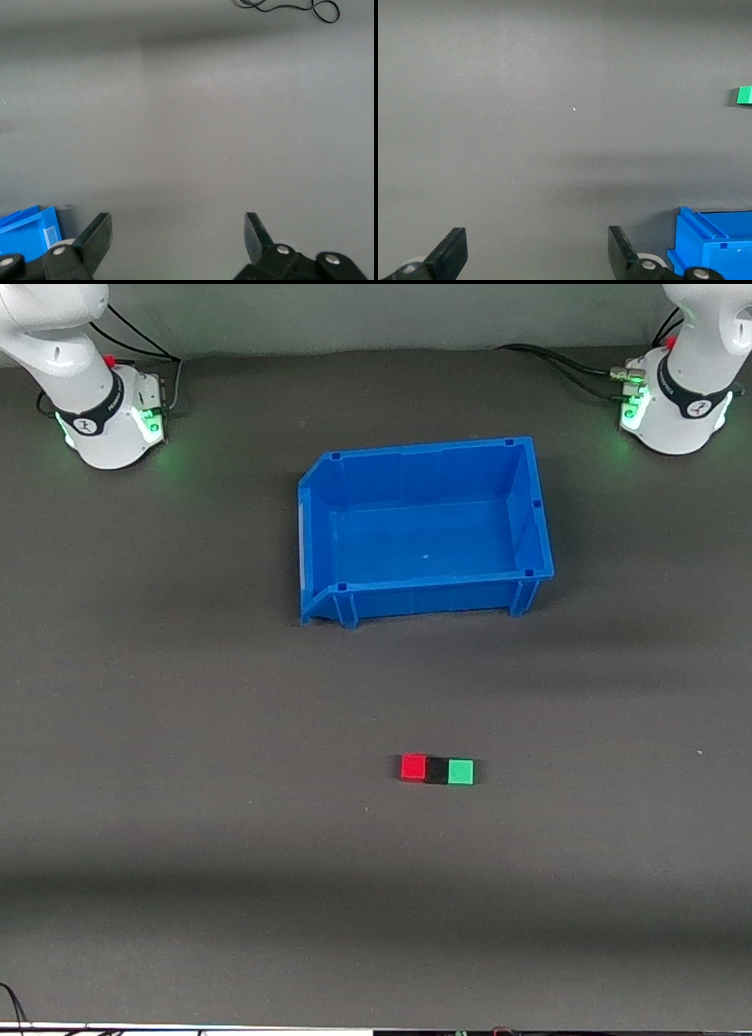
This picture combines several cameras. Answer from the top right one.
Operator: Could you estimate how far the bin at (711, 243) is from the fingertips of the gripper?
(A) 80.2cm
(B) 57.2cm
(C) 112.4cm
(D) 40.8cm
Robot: (D)
